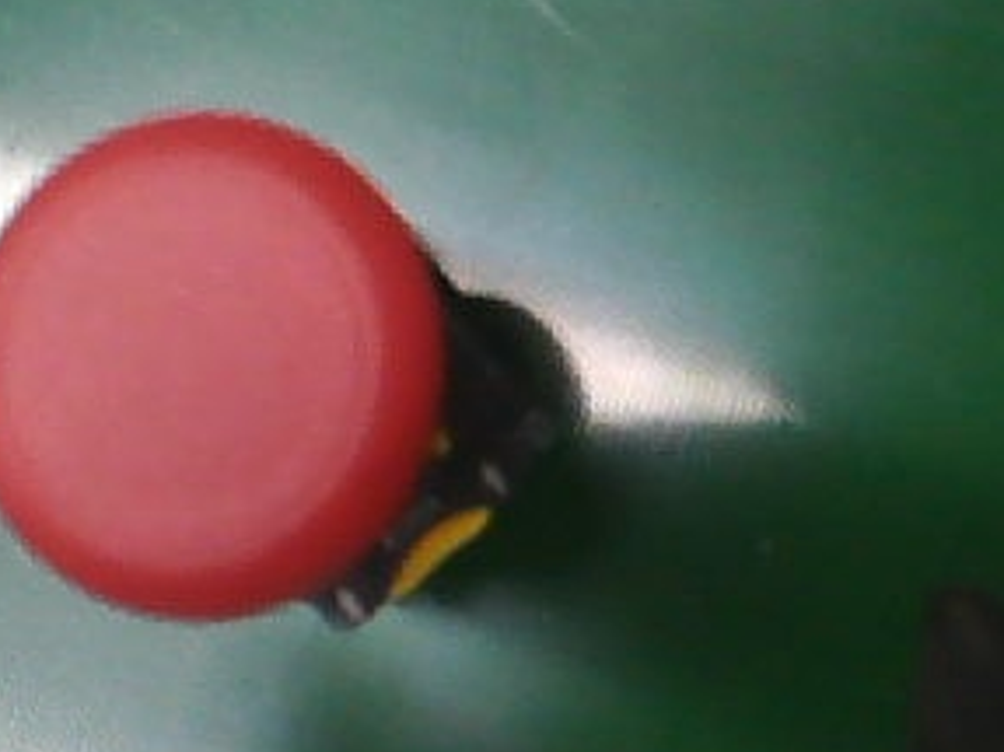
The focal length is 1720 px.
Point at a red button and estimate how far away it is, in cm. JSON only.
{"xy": [204, 316], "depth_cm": 10.6}
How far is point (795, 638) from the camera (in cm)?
19.0
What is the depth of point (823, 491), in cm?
19.2
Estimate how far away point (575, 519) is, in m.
0.196
